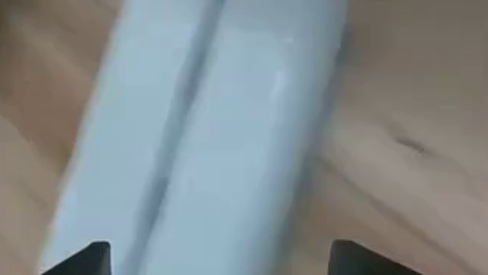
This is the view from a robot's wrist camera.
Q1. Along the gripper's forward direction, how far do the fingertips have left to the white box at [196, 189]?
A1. 0.060 metres.

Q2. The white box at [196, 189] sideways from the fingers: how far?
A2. 0.003 metres to the left.

